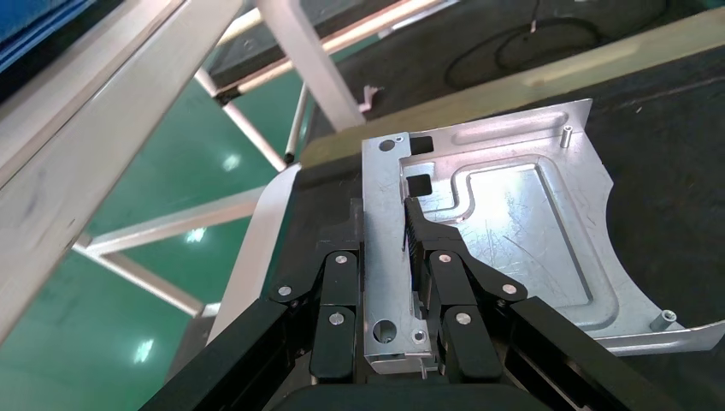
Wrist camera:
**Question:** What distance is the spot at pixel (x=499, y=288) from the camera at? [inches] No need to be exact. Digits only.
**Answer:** 4

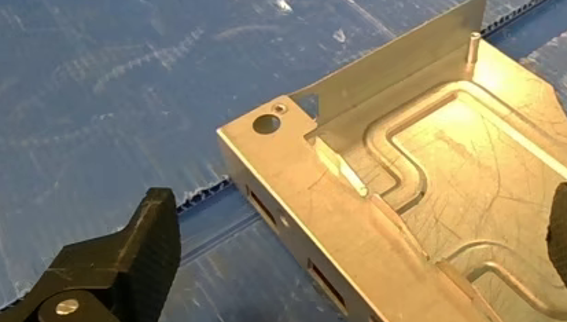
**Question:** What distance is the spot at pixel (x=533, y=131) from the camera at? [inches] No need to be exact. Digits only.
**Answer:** 8

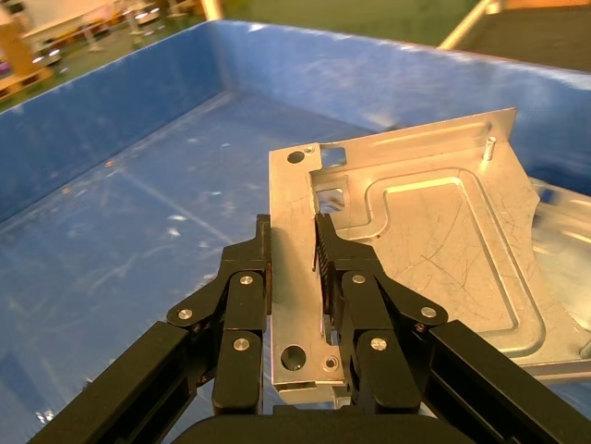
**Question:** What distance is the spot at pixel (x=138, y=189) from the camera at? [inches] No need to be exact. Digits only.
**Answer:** 15

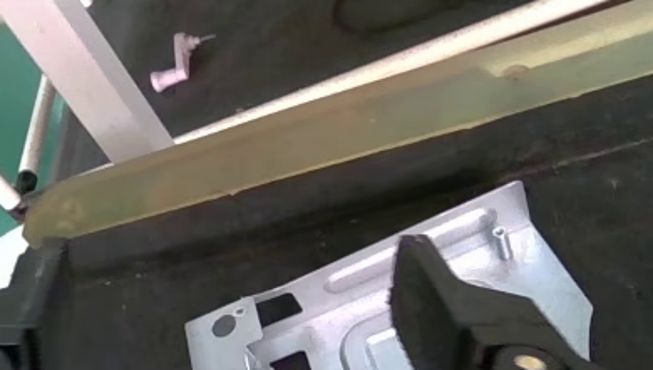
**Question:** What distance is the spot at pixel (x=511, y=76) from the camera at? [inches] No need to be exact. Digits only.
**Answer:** 12

